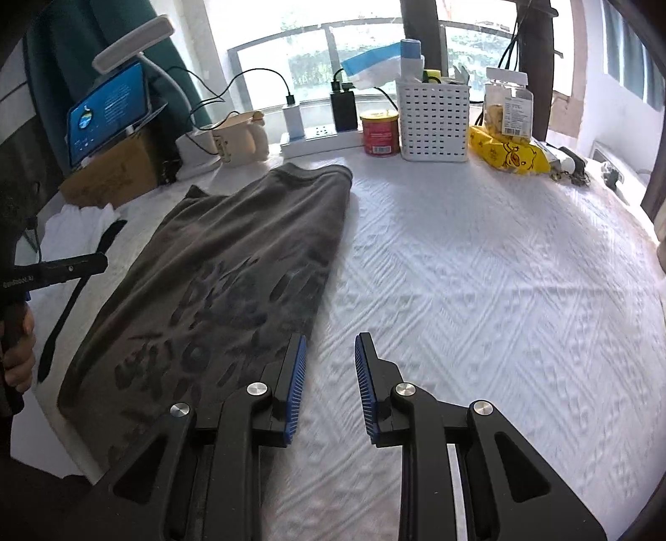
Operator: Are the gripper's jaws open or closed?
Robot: Open
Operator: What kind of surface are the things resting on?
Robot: A table with a white textured cover
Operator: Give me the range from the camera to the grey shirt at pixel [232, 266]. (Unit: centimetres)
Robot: 20.9 cm from the camera.
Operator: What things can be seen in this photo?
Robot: Dark folded cloth, lit screen, cardboard box, mug, power strip, chargers, red container, white basket, white-capped bottle, yellow packet, gripper jaws
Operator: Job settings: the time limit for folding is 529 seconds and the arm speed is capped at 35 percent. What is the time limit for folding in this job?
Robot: The time limit for folding is 529 seconds.
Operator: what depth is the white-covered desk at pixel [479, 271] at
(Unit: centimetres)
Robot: I'd say 18.7 cm.
